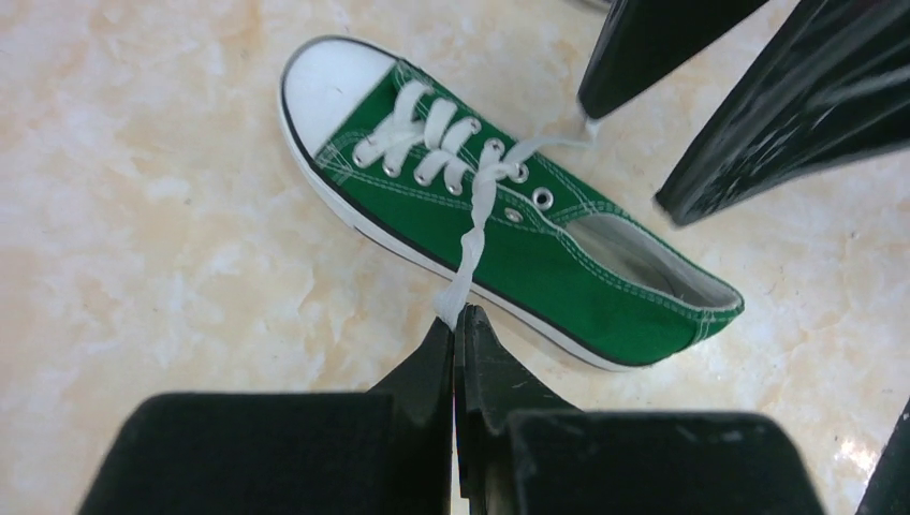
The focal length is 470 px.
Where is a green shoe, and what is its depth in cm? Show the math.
Pixel: (425, 177)
Edge pixels: (299, 49), (653, 362)
Size in the image = sqrt((653 - 299)^2 + (362 - 49)^2) = 473 px
Real size ≈ 24.4 cm
Distance = focal length * real size / size in the image = 470 * 24.4 / 473 = 24.2 cm
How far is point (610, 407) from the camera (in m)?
0.252
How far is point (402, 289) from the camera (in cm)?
26.2
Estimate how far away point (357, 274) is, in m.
0.263
